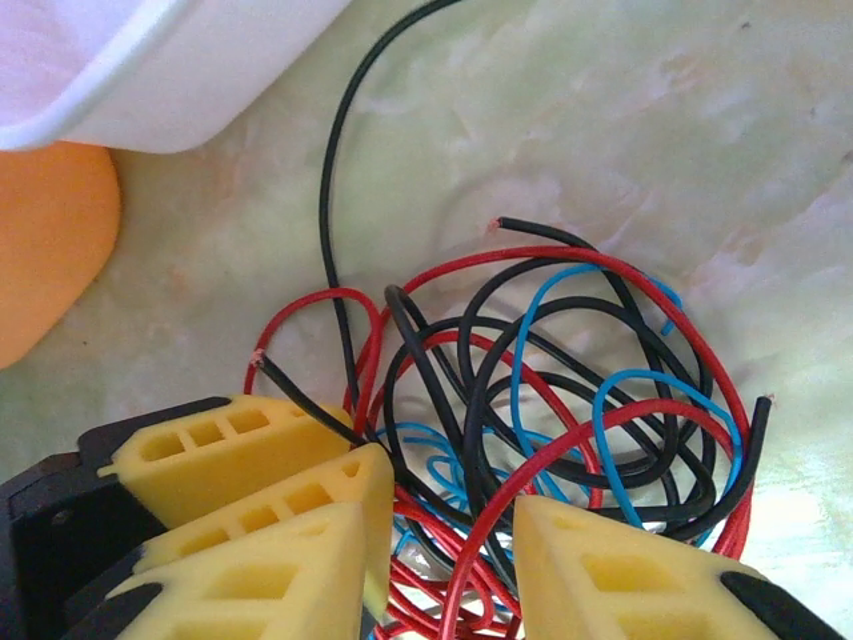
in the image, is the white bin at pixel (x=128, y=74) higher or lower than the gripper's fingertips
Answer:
higher
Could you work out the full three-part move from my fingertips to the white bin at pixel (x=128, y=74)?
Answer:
left: 0.075 metres, then up: 0.074 metres, then forward: 0.069 metres
